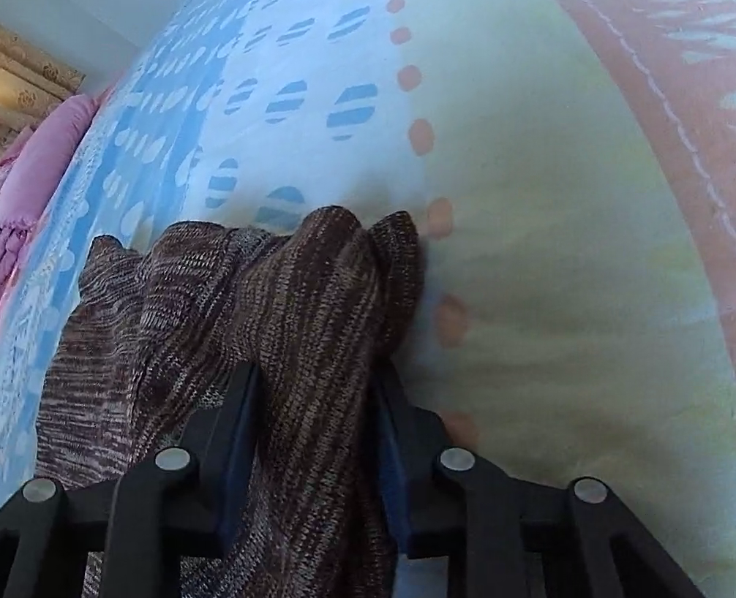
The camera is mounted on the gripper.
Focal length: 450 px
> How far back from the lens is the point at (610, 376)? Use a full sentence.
The estimated depth of the point at (610, 376) from the camera is 80 millimeters.
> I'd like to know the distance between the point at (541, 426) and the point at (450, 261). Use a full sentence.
Between the point at (541, 426) and the point at (450, 261), the distance is 49 millimeters.
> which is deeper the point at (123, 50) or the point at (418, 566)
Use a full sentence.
Of the two, the point at (123, 50) and the point at (418, 566), the farther is the point at (123, 50).
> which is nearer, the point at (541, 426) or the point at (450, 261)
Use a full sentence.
Between the point at (450, 261) and the point at (541, 426), the nearer to the camera turns out to be the point at (541, 426).
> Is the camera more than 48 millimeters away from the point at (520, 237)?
yep
